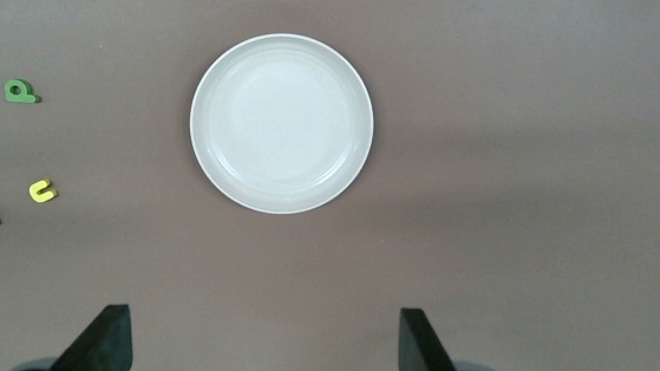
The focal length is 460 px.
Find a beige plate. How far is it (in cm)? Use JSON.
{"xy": [282, 124], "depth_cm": 51.5}
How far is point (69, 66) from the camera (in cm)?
49.9
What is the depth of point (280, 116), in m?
0.512
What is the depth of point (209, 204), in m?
0.540
